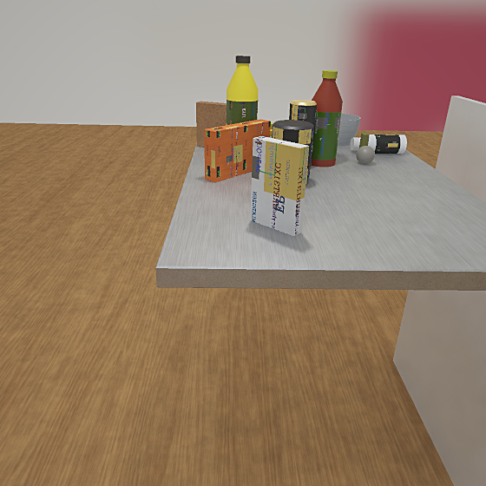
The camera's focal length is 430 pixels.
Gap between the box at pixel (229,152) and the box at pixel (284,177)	0.18 meters
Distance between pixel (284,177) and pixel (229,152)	0.26 meters
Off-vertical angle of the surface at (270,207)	0°
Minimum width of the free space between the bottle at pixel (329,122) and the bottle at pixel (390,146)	0.09 meters
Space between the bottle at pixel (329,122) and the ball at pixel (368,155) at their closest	0.04 meters
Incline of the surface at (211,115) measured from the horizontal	90°
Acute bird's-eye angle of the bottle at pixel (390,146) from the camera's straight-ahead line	86°
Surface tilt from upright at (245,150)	0°
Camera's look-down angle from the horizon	26°
